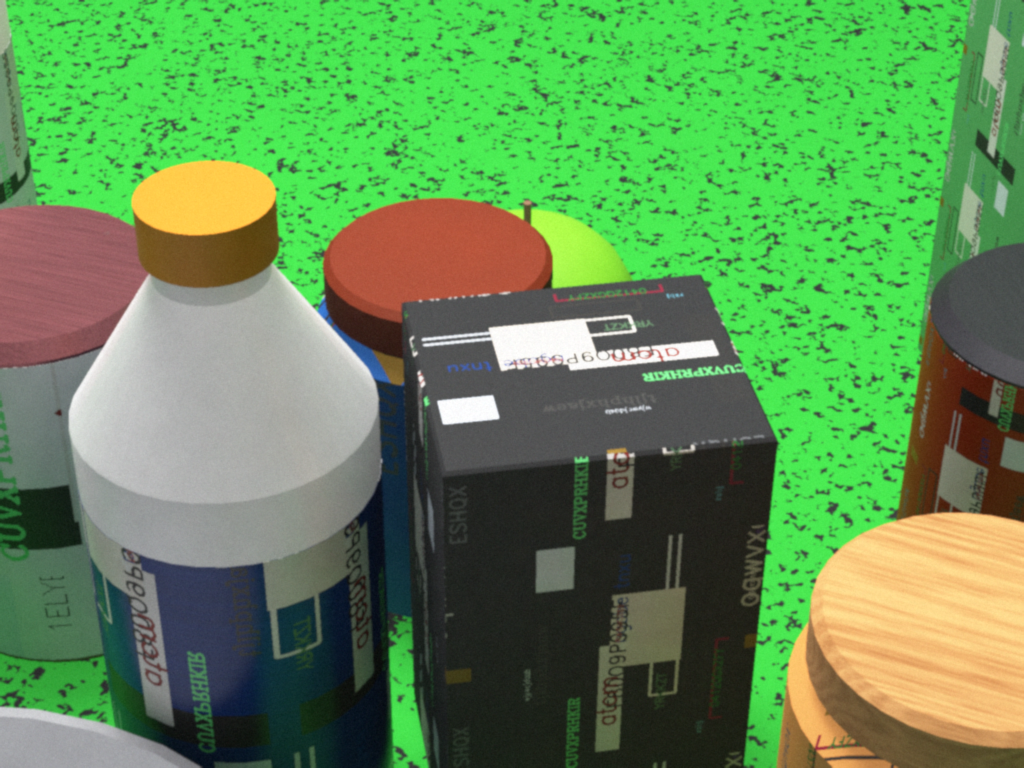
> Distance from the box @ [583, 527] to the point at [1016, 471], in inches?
About 4.6 in
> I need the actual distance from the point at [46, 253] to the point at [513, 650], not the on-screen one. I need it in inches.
About 6.8 in
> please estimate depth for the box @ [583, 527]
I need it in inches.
About 17.5 in
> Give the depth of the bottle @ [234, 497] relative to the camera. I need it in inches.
About 16.9 in
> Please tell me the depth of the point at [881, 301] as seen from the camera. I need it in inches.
About 28.3 in
